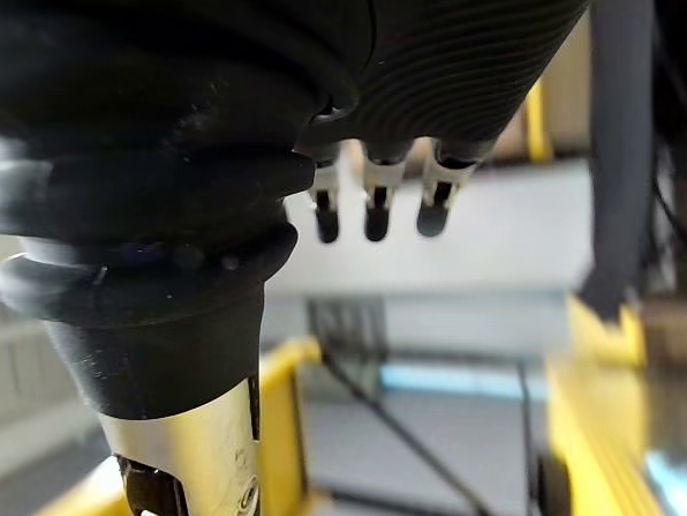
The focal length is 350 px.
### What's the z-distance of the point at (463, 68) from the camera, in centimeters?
The camera is 7.5 centimetres from the point at (463, 68).

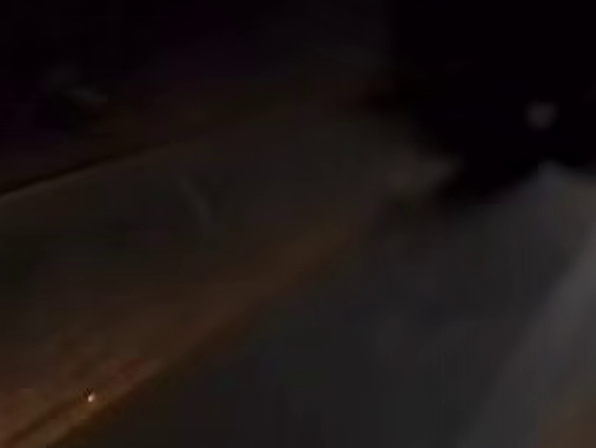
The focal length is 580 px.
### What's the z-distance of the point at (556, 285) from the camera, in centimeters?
The camera is 9.6 centimetres from the point at (556, 285).

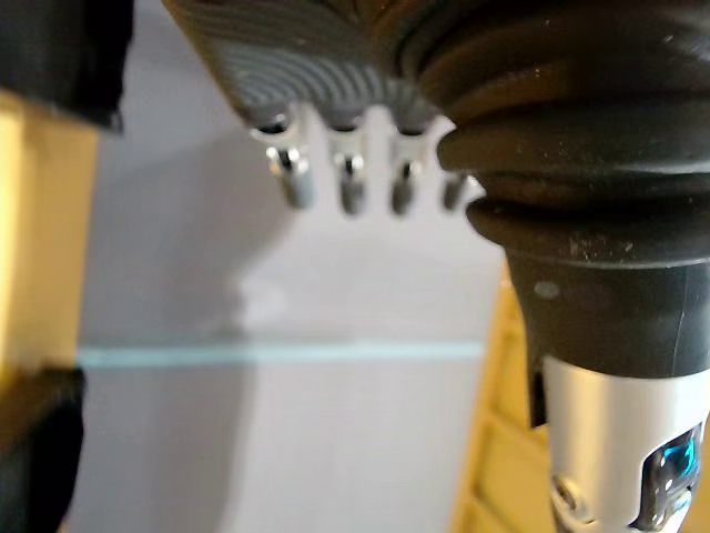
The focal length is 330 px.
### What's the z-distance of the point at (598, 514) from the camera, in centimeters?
The camera is 7.3 centimetres from the point at (598, 514).

